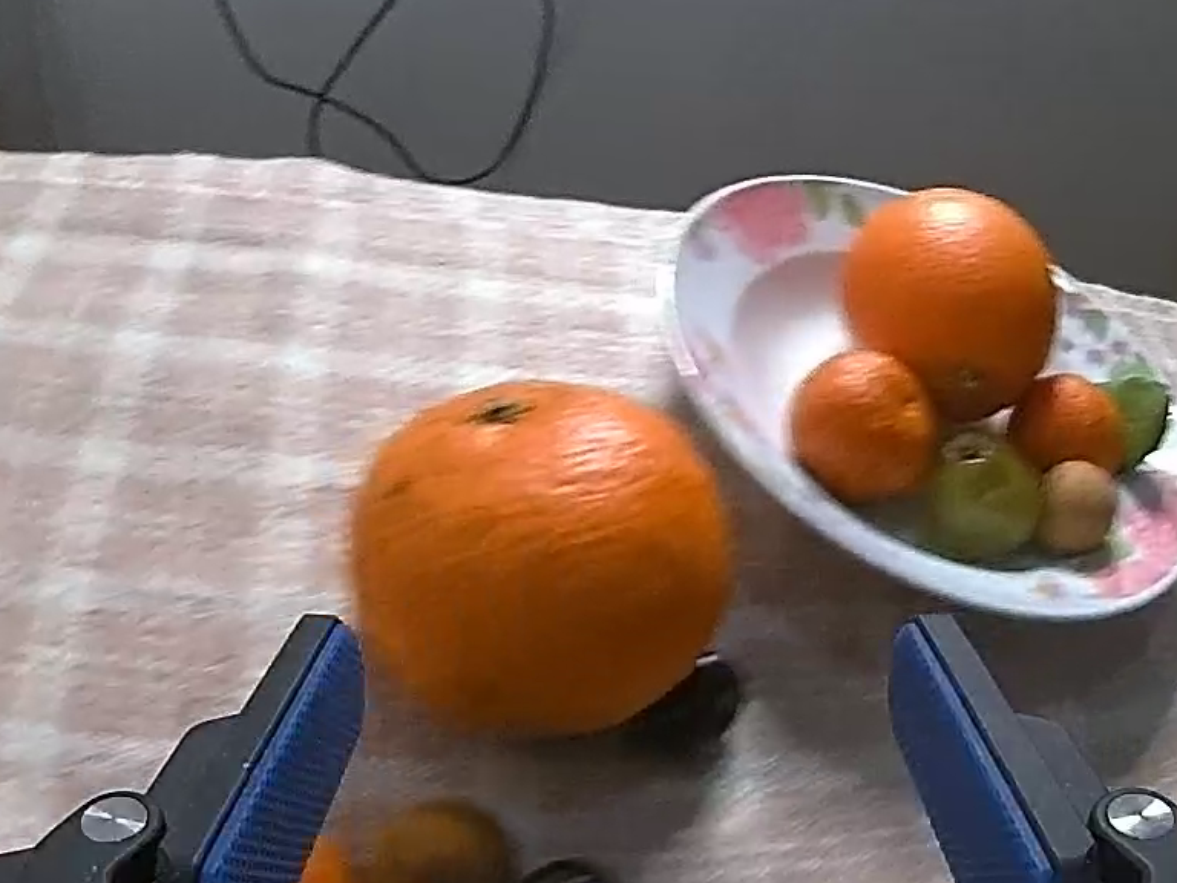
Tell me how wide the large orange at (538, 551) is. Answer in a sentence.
I'd put it at 6.9cm.

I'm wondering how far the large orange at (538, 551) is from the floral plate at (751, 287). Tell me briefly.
Somewhere around 15.3cm.

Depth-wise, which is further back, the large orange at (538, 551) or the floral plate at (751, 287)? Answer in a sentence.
The farther one is the floral plate.

